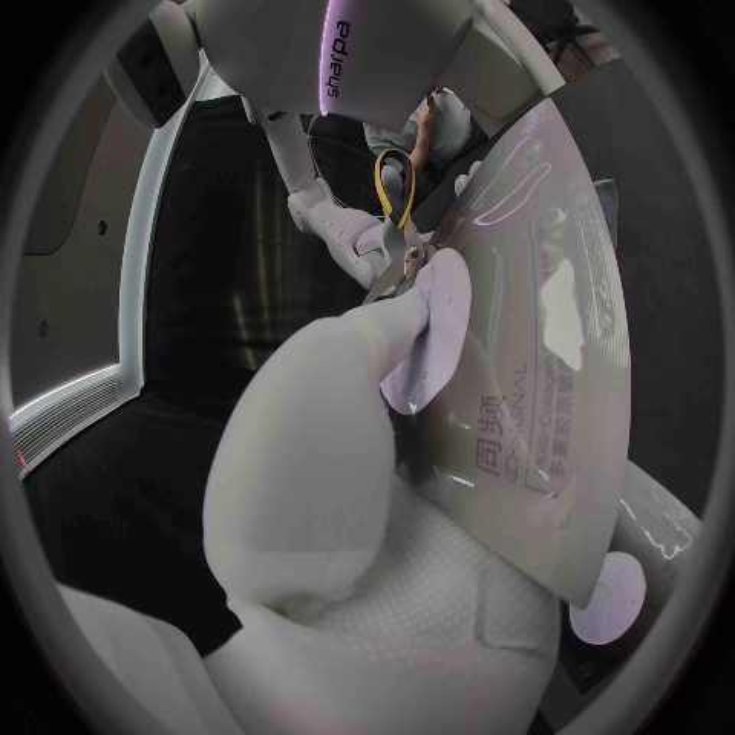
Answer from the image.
Question: Need the closer of the spot at column 241, row 207 and the spot at column 435, row 207 to the camera. Reply in plain English.
Answer: Looks like the spot at column 435, row 207.

Question: The spot at column 189, row 314 and the spot at column 435, row 207: distance? Reply in plain English.
Answer: Estimated: 153.7 cm.

Question: What's the z-distance of the spot at column 193, row 342 from the camera? Reply in plain English.
Answer: 113.1 cm, roughly.

